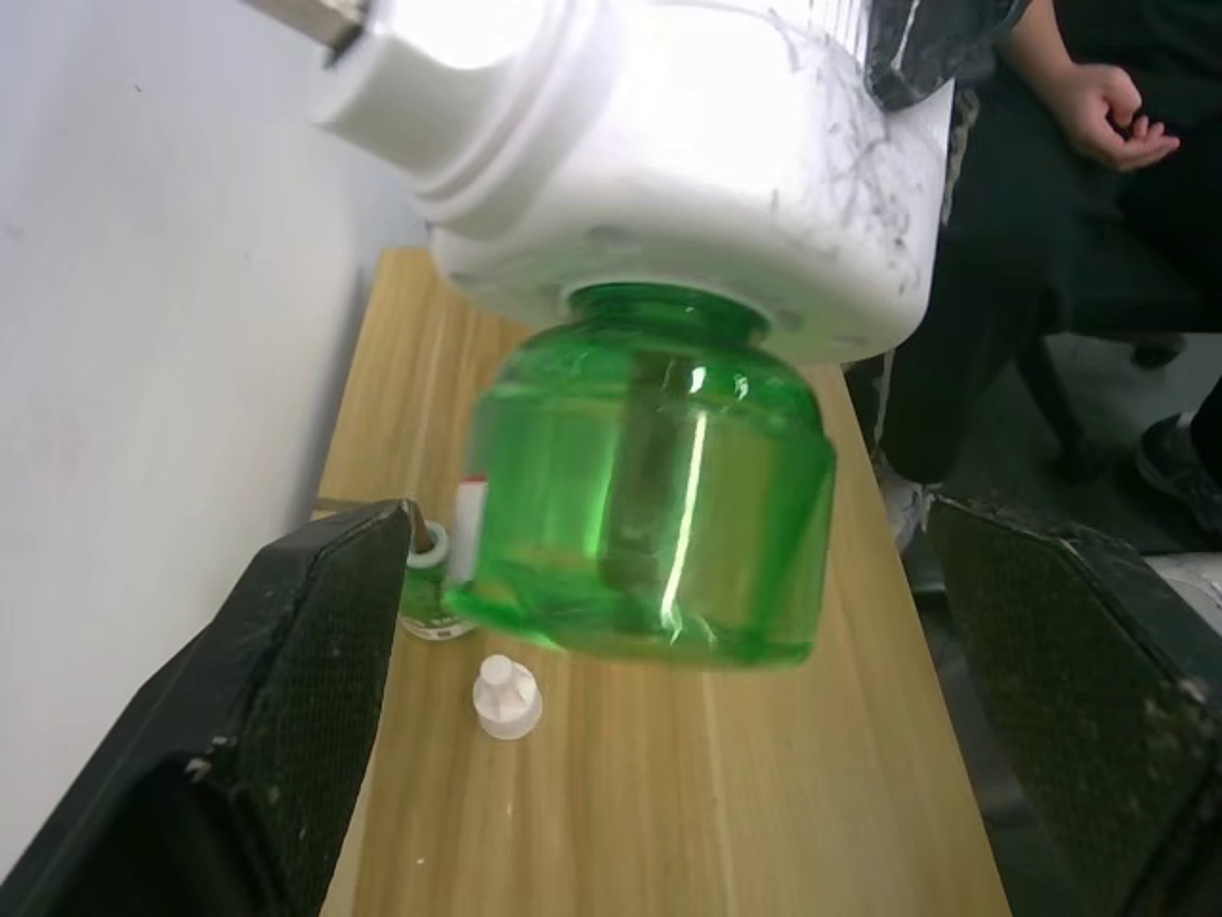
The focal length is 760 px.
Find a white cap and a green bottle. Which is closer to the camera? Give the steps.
White cap: at (506, 692), depth ≈ 29.2 cm
Green bottle: at (642, 516), depth ≈ 8.4 cm
Comparison: 8.4 < 29.2
Closer: green bottle
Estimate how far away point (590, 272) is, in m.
0.08
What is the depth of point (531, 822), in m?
0.28
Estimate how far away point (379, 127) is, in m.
0.07
